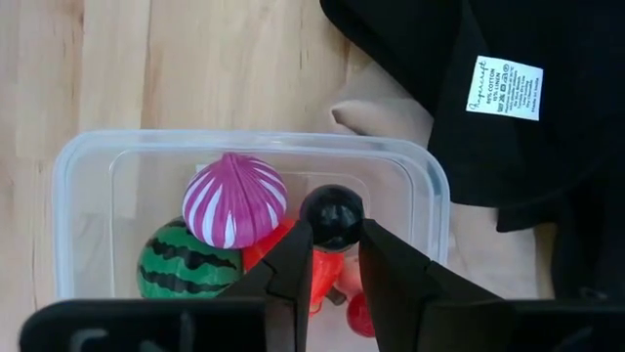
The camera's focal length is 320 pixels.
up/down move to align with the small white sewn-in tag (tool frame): 4.3 cm up
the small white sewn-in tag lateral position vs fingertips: 7.6 cm to the right
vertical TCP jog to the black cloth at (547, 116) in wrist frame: 3.0 cm up
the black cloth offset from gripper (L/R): 10.2 cm to the right
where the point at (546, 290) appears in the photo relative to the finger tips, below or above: below
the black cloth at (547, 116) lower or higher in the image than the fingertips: higher
